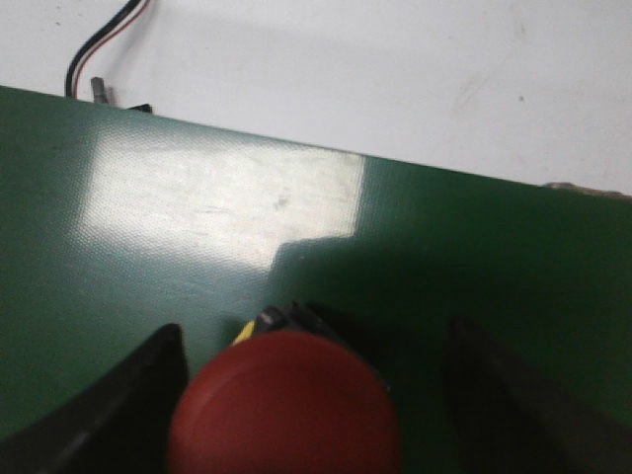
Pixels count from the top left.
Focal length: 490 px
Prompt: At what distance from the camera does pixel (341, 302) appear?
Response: Pixel (341, 302) sits about 0.155 metres away.

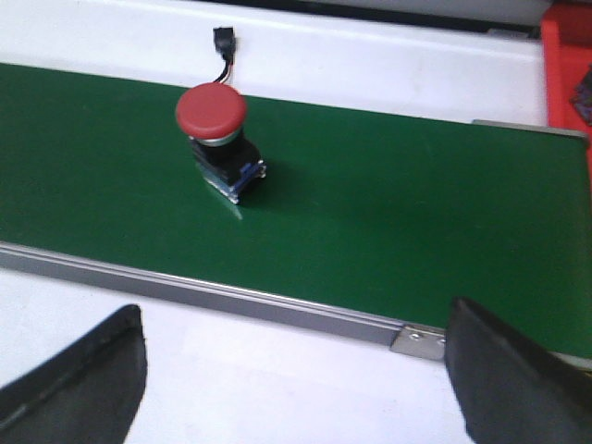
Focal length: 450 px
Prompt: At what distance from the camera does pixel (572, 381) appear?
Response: Pixel (572, 381) sits about 0.076 metres away.

